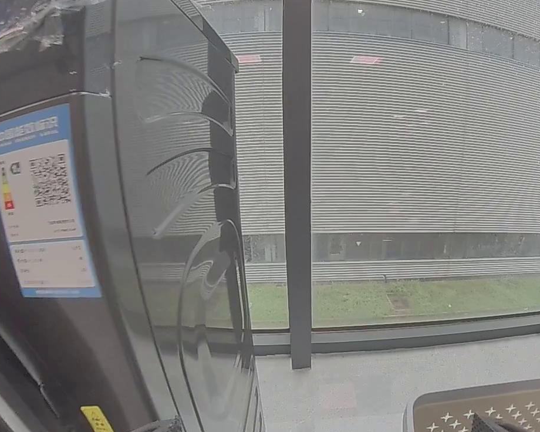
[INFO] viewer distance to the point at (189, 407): 10 inches
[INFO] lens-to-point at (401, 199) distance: 36 inches
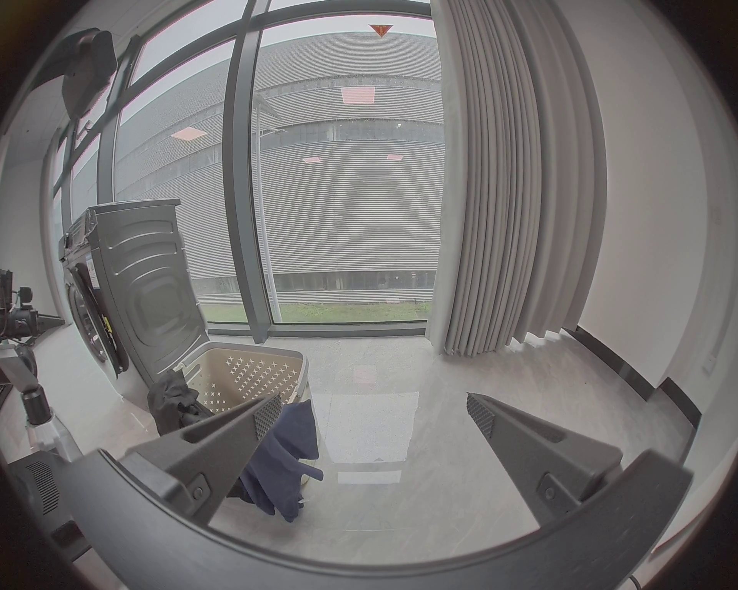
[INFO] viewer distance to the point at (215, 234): 38 inches
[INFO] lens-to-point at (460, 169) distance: 26 inches
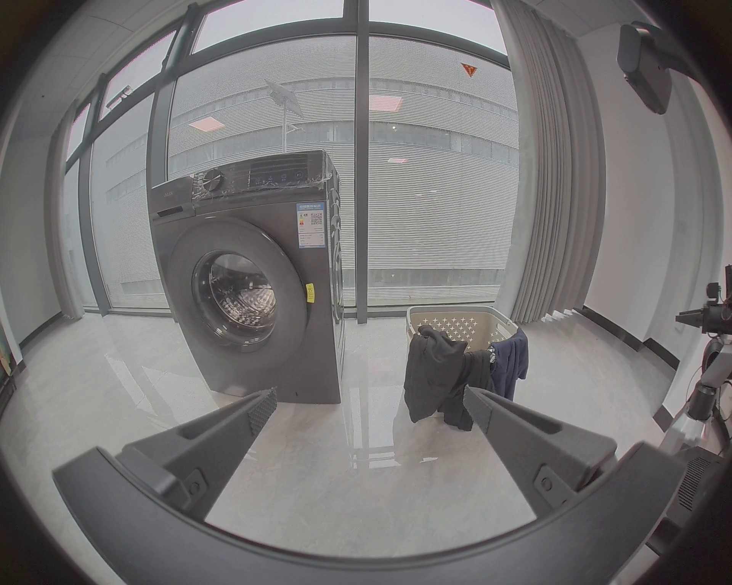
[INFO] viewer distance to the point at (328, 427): 24 inches
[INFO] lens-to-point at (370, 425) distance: 25 inches
